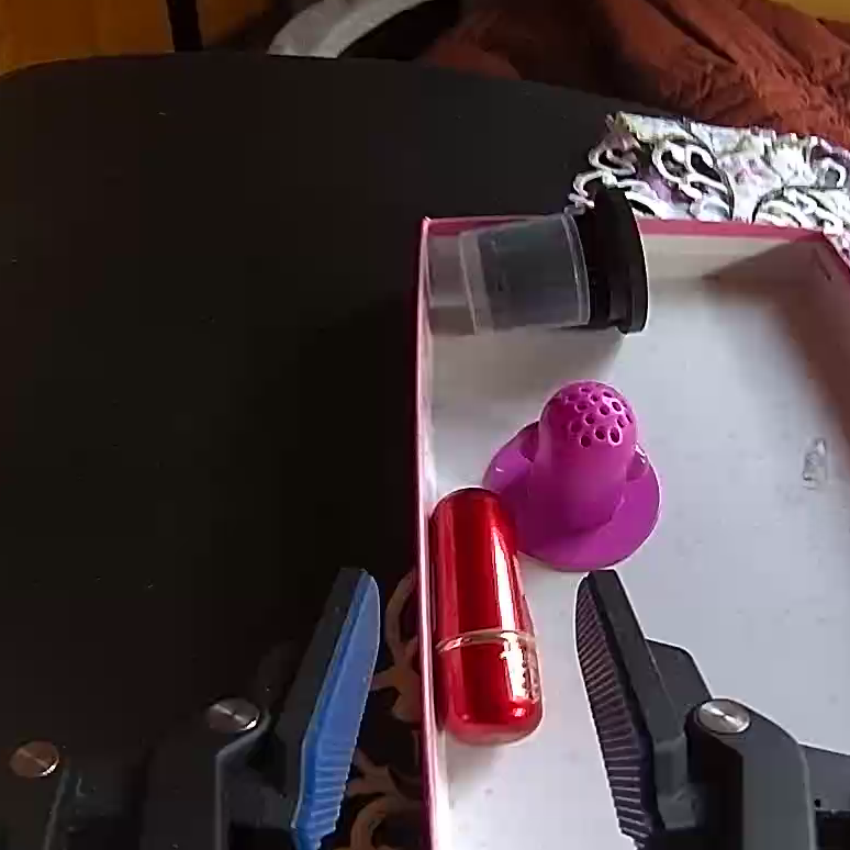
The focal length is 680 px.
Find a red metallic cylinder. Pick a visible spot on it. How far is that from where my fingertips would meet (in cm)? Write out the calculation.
Where the fingertips would meet: at (473, 583), depth ≈ 13.1 cm
Red metallic cylinder: at (488, 659), depth ≈ 16.0 cm
Forward = object depth − fingertip depth = 16.0 − 13.1 = 2.9 cm
Right of the fingertips ≈ 0.3 cm
Down from the fingertips ≈ 2.8 cm
Total distance = √(forward² + right² + down²) = √(2.9² + 0.3² + 2.8²) = 4.0 cm
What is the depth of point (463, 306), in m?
0.25
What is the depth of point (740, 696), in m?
0.17
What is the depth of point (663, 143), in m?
0.36
